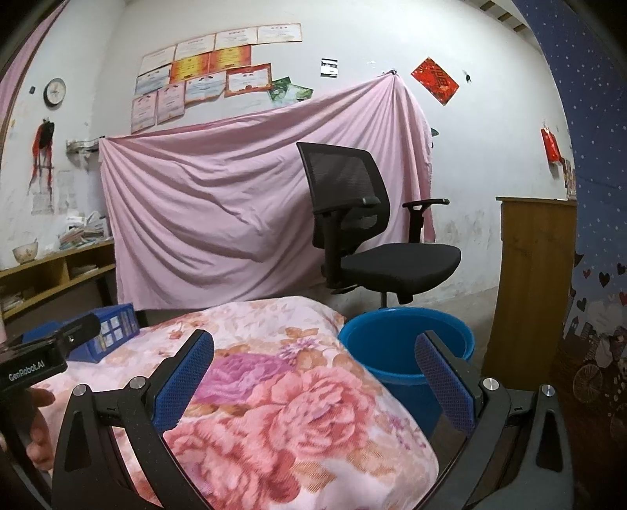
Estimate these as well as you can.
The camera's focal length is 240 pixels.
Query: How far would I have to move to get from point (237,362) to point (149,199) in a straight line? [centimetres]
Result: approximately 118.6 centimeters
Query: the depth at point (169,208)? [centimetres]
Result: approximately 109.9 centimeters
Query: Is point (403,71) nearer to the camera than point (274,433), or the other way round?
Result: point (274,433)
Query: What's the z-distance of point (149,199) from the camera? [centimetres]
Result: approximately 106.4 centimeters
Query: Please tell me whether point (237,362) or point (455,244) is farther from the camera.
Result: point (455,244)
